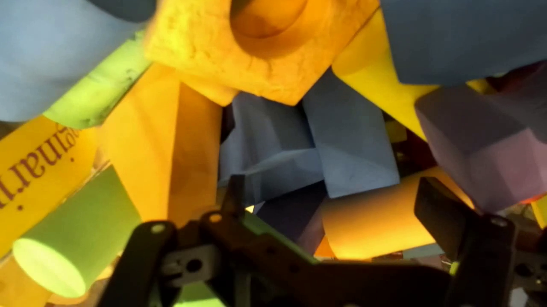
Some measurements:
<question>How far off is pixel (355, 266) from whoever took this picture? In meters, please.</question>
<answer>0.093</answer>
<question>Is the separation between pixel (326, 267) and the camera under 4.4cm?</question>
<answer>No</answer>
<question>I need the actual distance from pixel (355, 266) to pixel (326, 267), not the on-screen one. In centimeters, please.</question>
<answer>1.5</answer>
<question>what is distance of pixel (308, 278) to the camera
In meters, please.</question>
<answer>0.079</answer>
